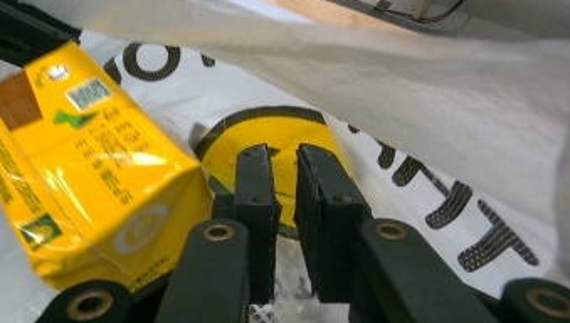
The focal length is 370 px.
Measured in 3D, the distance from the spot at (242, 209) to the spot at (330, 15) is 11.6 inches.
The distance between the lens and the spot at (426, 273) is 2.5 inches.
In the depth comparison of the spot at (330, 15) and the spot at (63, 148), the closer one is the spot at (63, 148).
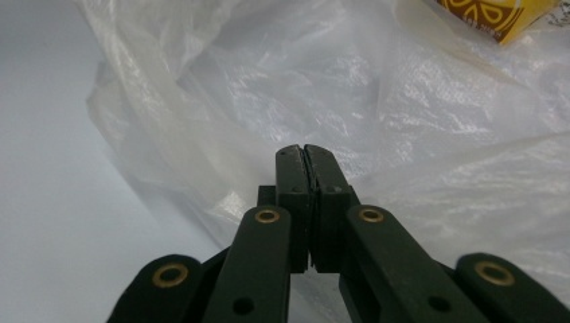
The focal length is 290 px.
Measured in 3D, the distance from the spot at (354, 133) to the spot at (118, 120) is 4.4 inches.
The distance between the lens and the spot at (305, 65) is 6.0 inches.
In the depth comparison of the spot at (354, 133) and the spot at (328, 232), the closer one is the spot at (328, 232).
